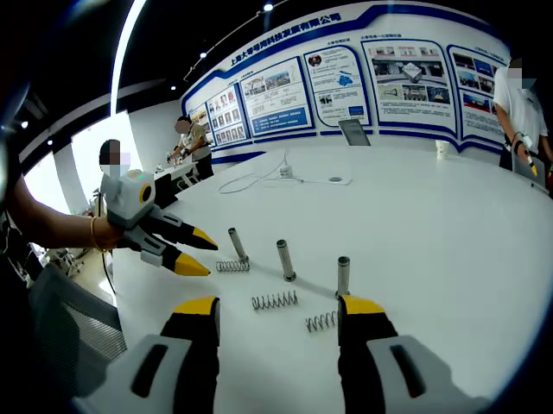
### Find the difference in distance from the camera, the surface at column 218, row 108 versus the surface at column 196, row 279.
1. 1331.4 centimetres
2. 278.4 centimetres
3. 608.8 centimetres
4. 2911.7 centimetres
2. 278.4 centimetres

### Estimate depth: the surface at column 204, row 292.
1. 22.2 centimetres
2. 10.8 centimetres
1. 22.2 centimetres

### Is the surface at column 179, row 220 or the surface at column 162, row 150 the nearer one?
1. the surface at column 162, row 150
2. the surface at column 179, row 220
2. the surface at column 179, row 220

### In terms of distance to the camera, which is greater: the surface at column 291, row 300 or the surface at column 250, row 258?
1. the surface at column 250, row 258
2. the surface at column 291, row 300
1. the surface at column 250, row 258

